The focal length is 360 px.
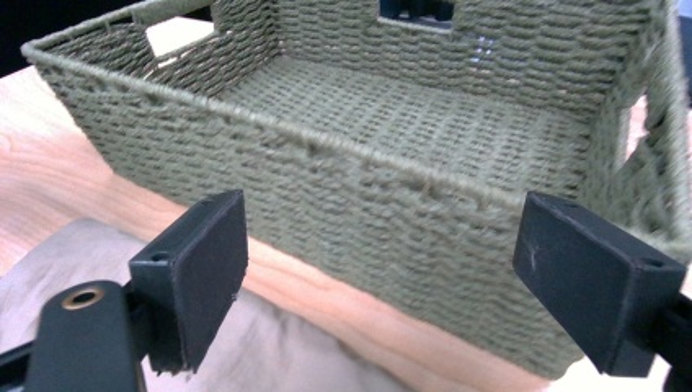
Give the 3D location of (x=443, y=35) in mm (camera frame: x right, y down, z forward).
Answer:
(96, -157, 346)

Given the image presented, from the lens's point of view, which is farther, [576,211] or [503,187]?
[503,187]

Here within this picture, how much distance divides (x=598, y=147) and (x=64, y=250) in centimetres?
38.2

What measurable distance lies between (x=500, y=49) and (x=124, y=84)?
0.31m

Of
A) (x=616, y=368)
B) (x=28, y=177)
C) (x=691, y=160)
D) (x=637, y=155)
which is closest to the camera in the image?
(x=616, y=368)

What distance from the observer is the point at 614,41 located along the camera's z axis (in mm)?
280

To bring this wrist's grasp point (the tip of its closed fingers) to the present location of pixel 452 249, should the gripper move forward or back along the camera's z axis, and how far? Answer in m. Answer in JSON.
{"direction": "forward", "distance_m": 0.041}

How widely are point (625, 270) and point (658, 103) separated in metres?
0.16

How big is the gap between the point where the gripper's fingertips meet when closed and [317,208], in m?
0.08

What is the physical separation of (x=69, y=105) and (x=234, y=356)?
23.1 centimetres

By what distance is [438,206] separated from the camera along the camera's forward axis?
0.14 metres

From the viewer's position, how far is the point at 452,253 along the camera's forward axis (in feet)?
0.51

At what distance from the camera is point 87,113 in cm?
26.3

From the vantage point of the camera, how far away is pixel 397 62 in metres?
0.39

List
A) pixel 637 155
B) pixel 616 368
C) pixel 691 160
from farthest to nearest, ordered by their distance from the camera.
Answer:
pixel 637 155, pixel 691 160, pixel 616 368

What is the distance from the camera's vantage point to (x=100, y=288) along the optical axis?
0.06 m

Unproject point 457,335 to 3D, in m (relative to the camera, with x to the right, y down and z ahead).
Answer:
(0.065, 0.080, 0.203)

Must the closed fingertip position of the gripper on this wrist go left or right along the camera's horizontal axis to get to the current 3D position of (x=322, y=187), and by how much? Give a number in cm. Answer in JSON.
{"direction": "left", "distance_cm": 2.0}

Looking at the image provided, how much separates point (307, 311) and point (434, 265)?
3.72 inches

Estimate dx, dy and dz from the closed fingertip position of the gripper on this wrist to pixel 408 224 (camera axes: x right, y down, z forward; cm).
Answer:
(1.9, 0.6, 4.5)

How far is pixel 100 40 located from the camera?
0.28m

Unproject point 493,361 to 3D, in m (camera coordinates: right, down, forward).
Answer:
(0.082, 0.092, 0.195)

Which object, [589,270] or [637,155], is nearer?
[589,270]

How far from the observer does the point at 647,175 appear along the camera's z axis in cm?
14.8

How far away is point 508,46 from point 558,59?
44 mm

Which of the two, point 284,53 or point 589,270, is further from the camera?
point 284,53

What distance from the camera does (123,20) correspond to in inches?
11.82
